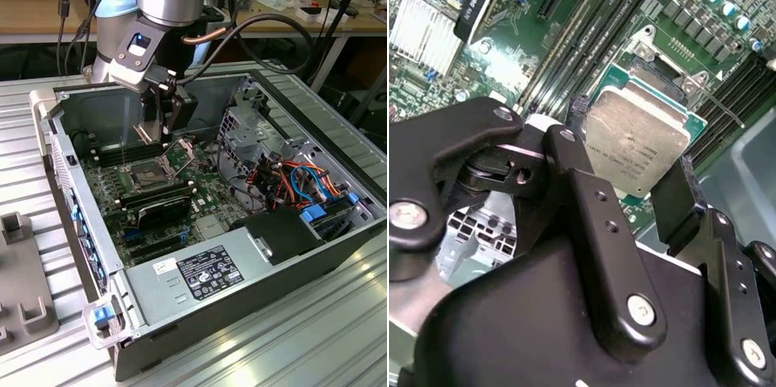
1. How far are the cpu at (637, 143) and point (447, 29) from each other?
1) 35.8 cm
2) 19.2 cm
2
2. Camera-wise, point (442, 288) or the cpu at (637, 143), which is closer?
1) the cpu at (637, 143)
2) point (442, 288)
2
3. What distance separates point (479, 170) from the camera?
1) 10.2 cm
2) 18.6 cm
1
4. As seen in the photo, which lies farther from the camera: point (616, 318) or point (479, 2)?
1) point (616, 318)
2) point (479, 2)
2
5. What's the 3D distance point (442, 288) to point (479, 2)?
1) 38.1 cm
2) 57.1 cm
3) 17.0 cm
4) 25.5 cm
3
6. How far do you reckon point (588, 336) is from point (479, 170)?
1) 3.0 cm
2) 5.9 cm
2
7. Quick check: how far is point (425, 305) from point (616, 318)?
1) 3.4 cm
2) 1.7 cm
1
